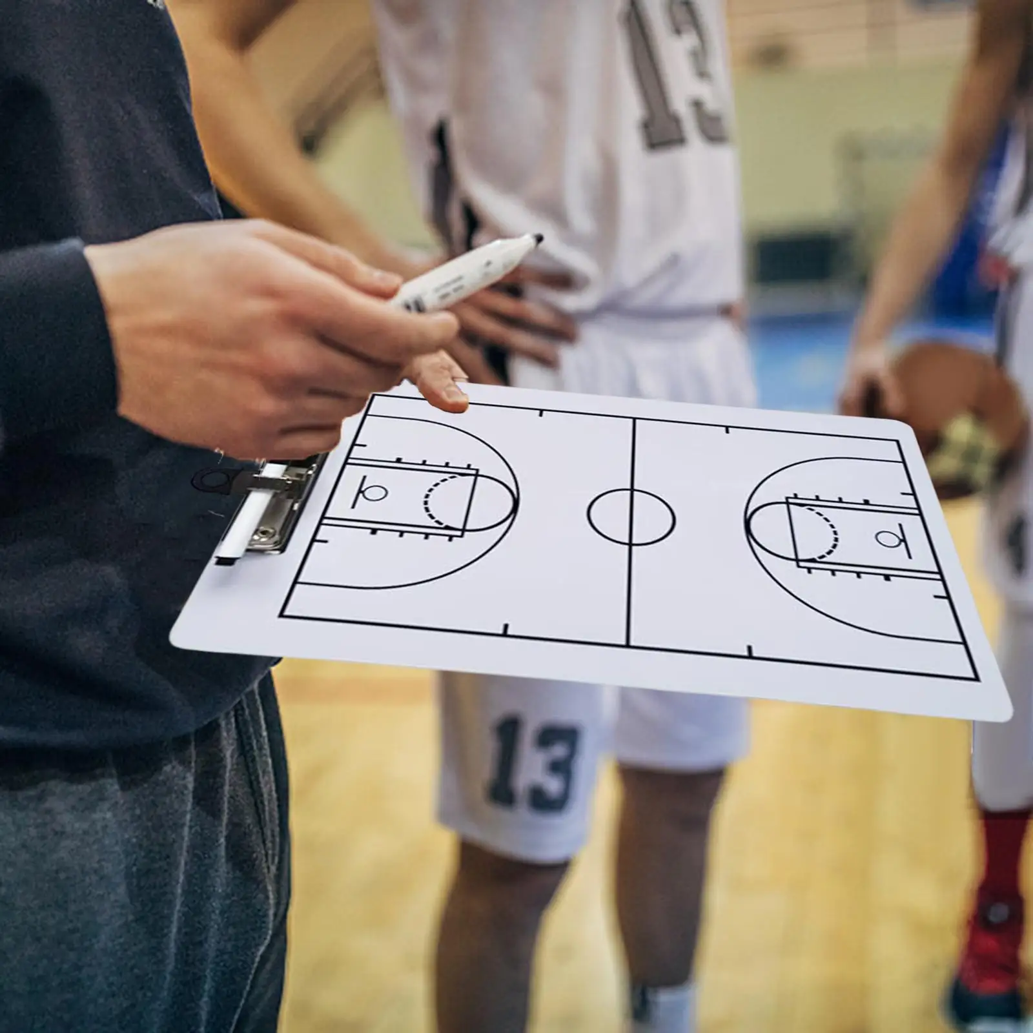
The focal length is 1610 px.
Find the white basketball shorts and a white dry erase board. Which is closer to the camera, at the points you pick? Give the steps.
White basketball shorts: pixel (578, 723), depth ≈ 122.7 cm
White dry erase board: pixel (624, 554), depth ≈ 90.8 cm
Compare the depths: 90.8 < 122.7
Closer: white dry erase board
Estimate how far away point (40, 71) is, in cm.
80.8
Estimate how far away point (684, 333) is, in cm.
108.7
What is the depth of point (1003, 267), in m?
1.118
